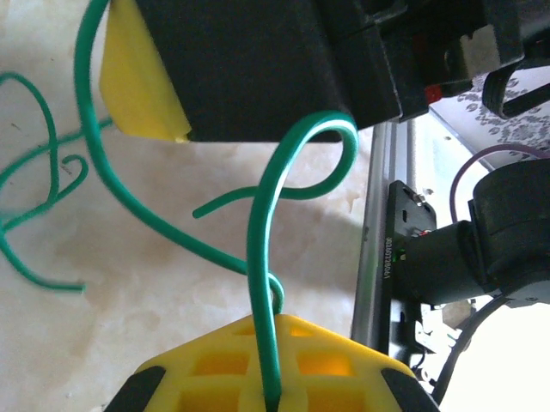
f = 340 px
### The spot at pixel 443,302 is how far from the camera?
A. 27.1 cm B. 52.3 cm
A

### Which of the spot at pixel 446,82 and the spot at pixel 146,269 is the camera farther from?
A. the spot at pixel 446,82 B. the spot at pixel 146,269
B

### Camera-to-spot at pixel 290,20 range?
A. 1.6 cm B. 6.5 cm C. 3.2 cm
B

### Let me know the depth of the spot at pixel 76,197.
A. 17.7 cm B. 11.1 cm
A

### Please compare the spot at pixel 406,83 and the spot at pixel 316,34 and say which is nearer to the camera.
A. the spot at pixel 316,34 B. the spot at pixel 406,83
A

